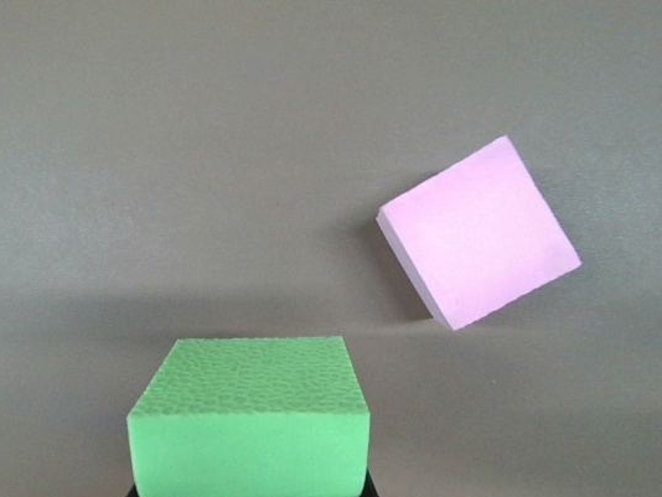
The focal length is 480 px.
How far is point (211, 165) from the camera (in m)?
0.268
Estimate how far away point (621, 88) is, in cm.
23.8
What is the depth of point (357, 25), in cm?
25.2
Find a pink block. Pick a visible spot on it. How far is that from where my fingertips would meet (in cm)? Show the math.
Where the fingertips would meet: pixel (257, 474), depth ≈ 16.4 cm
Pink block: pixel (475, 236), depth ≈ 19.5 cm
Forward = object depth − fingertip depth = 19.5 − 16.4 = 3.1 cm
Right of the fingertips ≈ 8.7 cm
Down from the fingertips ≈ -8.6 cm
Straight-line distance = √(forward² + right² + down²) = √(3.1² + 8.7² + (-8.6)²) = 12.6 cm
